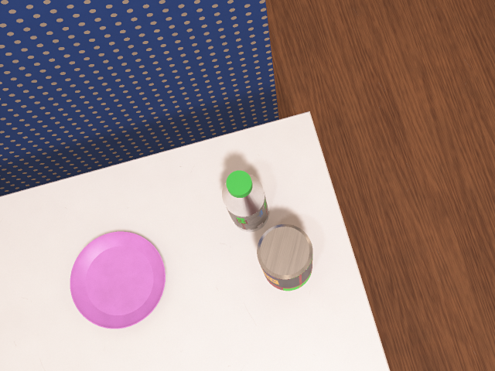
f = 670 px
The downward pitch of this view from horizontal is 74 degrees.
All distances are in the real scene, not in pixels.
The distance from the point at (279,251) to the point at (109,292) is 26.7 centimetres.
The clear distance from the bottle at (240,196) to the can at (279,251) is 3.1 centimetres.
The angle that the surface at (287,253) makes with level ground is 0 degrees.
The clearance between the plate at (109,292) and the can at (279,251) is 13.1 centimetres.
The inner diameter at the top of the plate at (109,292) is 12.9 centimetres.
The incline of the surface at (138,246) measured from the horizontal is 25 degrees.
